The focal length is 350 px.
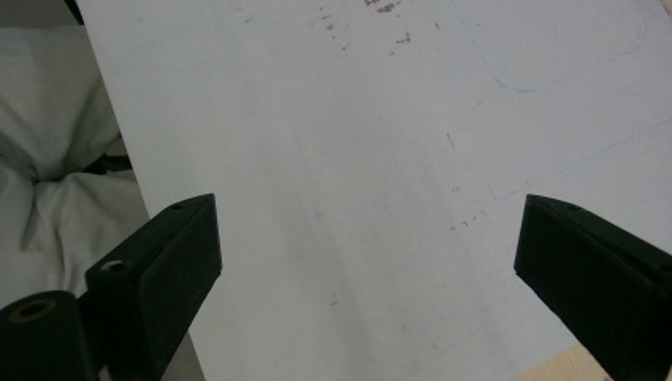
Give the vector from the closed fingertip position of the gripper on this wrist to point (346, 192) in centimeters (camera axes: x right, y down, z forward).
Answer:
(0.0, -0.4, 15.4)

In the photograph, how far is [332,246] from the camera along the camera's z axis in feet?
0.844

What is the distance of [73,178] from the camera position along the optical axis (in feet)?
1.279

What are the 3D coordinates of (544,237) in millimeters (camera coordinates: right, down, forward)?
(52, 12, 86)

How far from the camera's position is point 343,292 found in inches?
9.90

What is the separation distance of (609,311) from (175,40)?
0.313m

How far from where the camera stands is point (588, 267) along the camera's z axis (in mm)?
72

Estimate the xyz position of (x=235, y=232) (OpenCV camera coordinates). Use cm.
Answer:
(-7.3, 3.1, 25.2)

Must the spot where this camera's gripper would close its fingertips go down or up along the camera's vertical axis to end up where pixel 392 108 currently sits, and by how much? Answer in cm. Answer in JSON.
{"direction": "up", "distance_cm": 7.3}

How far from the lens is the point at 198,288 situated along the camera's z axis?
83mm

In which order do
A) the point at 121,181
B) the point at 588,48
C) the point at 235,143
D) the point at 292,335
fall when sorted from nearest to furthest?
the point at 292,335, the point at 235,143, the point at 588,48, the point at 121,181

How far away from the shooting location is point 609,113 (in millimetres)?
306

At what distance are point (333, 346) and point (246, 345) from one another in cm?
6.1

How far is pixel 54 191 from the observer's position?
369mm

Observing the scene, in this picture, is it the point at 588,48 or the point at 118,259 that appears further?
the point at 588,48

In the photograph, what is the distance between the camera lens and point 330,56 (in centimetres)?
28.7

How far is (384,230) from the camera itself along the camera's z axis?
0.865ft

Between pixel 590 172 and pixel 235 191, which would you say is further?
pixel 590 172

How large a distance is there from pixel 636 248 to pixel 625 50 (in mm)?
362

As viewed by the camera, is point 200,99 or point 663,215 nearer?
point 200,99

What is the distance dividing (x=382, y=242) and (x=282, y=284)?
3.16 inches

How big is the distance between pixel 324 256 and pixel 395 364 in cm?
9.2

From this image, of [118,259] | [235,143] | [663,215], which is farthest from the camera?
[663,215]

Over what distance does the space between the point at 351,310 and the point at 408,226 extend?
0.250 ft

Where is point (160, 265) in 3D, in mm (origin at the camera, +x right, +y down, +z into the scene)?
(-34, 15, 66)

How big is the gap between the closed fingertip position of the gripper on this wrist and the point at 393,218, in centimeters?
15.9

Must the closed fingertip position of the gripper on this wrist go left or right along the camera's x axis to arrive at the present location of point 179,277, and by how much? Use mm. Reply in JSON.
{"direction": "left", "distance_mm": 42}
